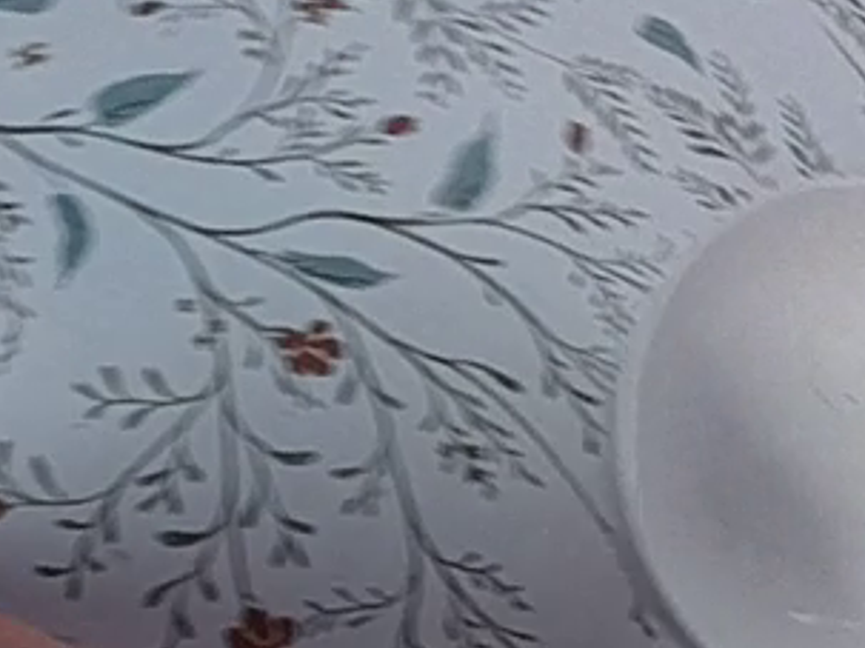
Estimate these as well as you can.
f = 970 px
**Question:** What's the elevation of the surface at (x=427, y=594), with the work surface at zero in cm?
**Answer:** Its height is 0.0 cm.

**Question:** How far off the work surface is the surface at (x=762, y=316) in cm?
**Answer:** It's 3.8 cm up.

